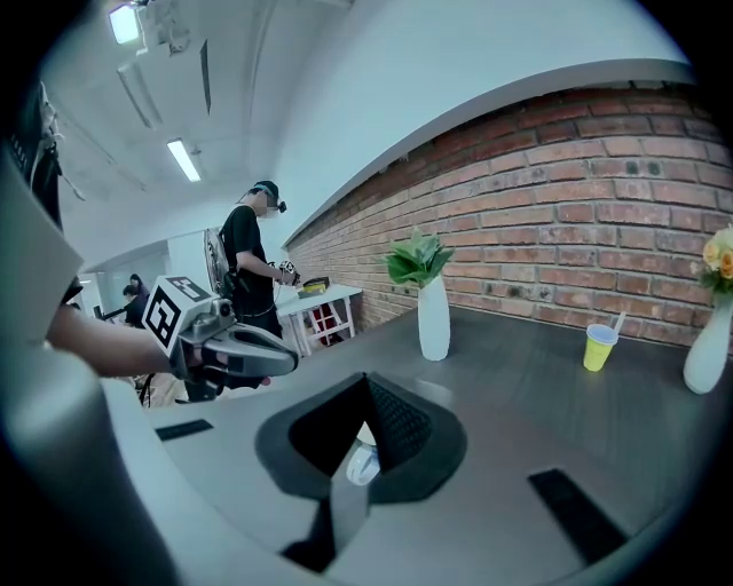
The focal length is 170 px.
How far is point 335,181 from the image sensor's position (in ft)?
3.231

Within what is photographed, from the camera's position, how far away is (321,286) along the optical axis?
141.2cm

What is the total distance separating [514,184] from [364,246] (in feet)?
2.909

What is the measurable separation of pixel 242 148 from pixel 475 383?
3.926 metres

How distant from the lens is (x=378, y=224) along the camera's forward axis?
97.0 centimetres

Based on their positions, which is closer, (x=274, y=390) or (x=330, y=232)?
(x=274, y=390)

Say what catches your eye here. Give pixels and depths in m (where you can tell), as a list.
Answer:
- person (249, 264): 0.749 m
- cup (359, 460)

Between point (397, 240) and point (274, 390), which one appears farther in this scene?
point (397, 240)

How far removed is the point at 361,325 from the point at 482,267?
1.098m

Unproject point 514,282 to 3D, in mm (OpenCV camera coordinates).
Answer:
(488, -23, 466)

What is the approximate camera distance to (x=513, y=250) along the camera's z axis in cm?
44.8

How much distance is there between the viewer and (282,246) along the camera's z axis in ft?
10.789

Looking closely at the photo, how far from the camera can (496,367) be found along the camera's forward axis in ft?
1.022

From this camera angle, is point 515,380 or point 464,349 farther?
point 464,349

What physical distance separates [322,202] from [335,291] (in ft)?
2.330

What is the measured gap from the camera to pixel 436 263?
1.131ft

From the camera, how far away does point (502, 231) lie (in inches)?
18.24

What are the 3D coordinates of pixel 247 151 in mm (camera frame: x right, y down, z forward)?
(-2095, -2444, 2226)
